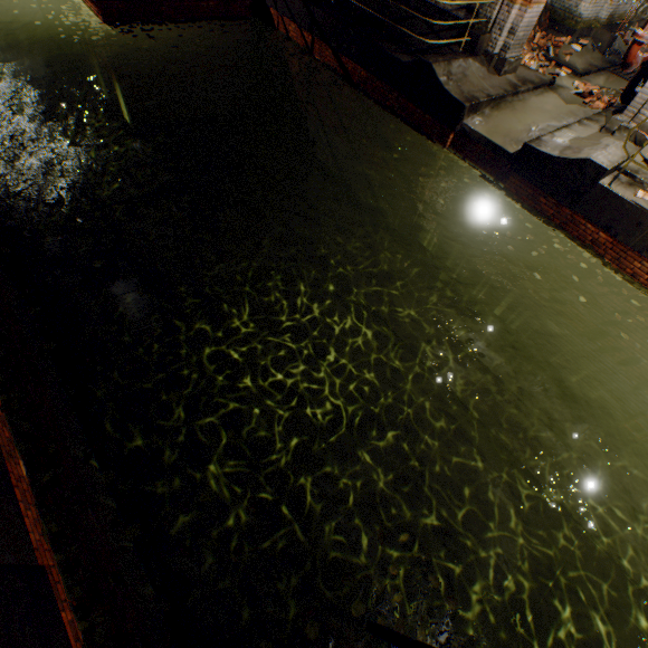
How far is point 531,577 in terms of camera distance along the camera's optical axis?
7443 millimetres

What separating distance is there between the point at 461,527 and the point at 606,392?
4.81 meters

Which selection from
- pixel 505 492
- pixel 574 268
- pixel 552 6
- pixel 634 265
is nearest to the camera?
pixel 634 265

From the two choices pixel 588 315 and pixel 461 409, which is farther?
pixel 461 409

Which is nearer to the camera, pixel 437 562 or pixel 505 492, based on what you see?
pixel 437 562

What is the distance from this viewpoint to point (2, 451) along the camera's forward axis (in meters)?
3.49

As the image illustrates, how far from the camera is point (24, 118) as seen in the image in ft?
40.4

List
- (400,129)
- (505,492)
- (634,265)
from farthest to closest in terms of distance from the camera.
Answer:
(400,129), (505,492), (634,265)

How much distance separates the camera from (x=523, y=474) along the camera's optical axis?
28.2 ft

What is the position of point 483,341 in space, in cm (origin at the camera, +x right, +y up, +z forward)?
(455, -48, 1004)

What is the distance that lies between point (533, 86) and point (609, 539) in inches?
447

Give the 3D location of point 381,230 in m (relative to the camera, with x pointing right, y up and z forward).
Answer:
(1.95, 3.14, 11.81)

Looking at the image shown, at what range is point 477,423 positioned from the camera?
9.16m

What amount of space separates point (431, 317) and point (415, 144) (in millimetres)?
4898

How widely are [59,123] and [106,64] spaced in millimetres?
3422

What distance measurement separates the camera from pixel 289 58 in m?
11.9

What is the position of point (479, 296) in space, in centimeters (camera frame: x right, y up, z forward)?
(456, 81, 1025)

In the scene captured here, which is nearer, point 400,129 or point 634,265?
point 634,265

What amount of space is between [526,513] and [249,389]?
23.2 ft

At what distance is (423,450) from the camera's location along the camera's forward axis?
878 centimetres

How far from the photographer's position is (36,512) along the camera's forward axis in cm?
365

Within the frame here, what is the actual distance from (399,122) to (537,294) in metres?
5.93

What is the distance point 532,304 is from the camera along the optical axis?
904 centimetres
